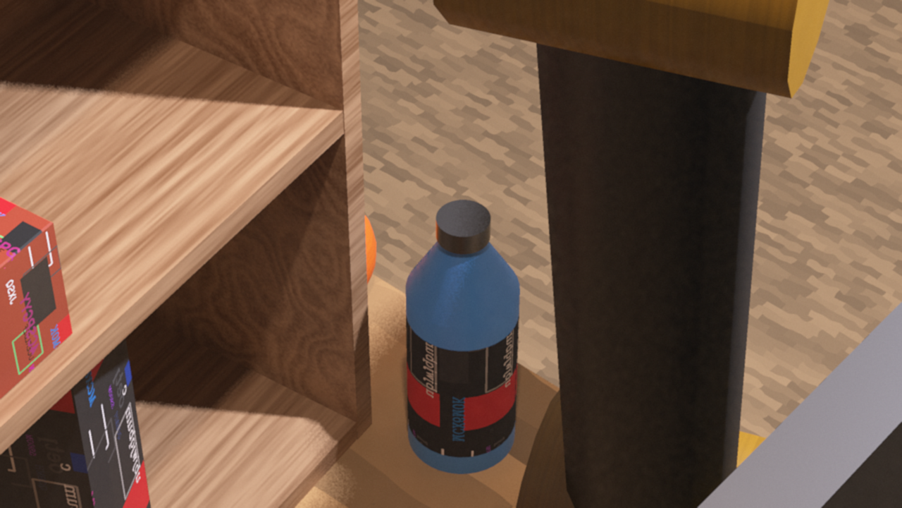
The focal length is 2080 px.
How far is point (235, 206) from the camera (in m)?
1.018
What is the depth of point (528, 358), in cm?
217.9
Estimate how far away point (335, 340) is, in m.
1.199
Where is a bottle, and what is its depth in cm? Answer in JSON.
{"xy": [461, 346], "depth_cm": 115.3}
